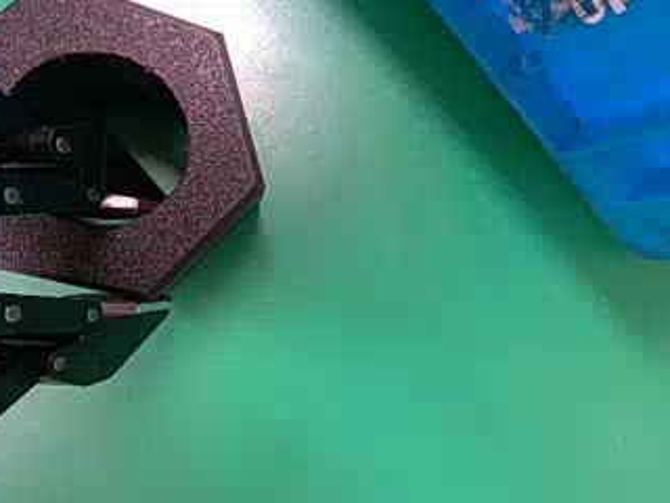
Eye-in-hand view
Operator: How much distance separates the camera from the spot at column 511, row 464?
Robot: ~22.9 centimeters.
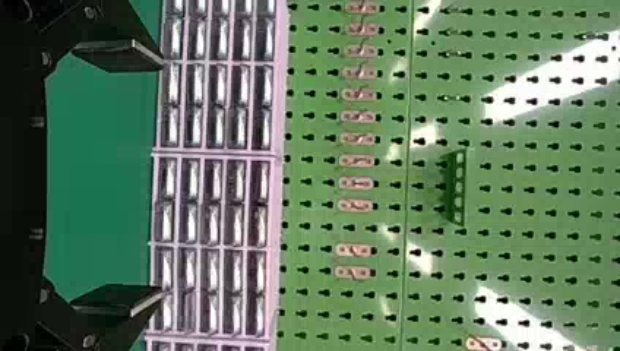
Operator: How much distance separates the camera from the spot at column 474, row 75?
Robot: ~69.9 centimeters.
